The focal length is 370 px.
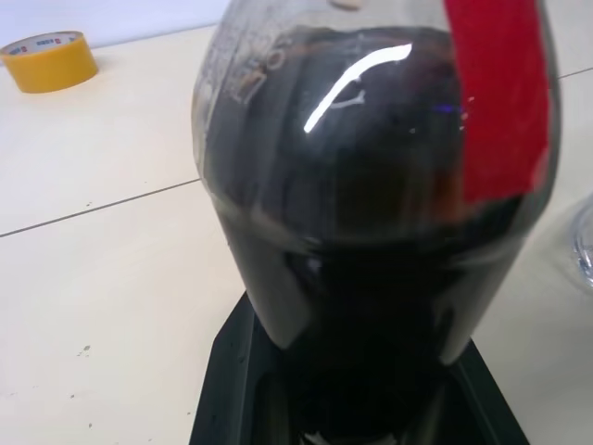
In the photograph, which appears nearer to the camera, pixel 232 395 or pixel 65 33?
pixel 232 395

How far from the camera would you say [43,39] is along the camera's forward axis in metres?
0.410

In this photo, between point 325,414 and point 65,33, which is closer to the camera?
point 325,414

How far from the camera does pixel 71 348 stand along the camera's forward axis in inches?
6.04

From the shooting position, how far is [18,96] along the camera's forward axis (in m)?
0.379

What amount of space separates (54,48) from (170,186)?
267mm

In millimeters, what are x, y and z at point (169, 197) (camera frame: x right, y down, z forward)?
(-79, -18, 226)

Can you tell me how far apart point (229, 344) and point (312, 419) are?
2.1 cm

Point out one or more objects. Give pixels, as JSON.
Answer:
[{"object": "wine glass", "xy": [584, 243]}, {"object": "red label", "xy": [496, 103]}, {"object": "dark drink", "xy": [371, 278]}]

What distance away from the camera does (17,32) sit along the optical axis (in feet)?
1.472

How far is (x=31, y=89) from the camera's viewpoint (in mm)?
380

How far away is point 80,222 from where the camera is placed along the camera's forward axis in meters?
0.217

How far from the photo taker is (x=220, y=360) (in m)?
0.061

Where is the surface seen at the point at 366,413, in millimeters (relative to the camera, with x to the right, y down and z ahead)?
(12, 33, 64)

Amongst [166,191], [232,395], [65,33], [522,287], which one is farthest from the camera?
[65,33]

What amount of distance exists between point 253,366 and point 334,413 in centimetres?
1.8

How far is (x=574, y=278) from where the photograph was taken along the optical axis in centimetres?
16.2
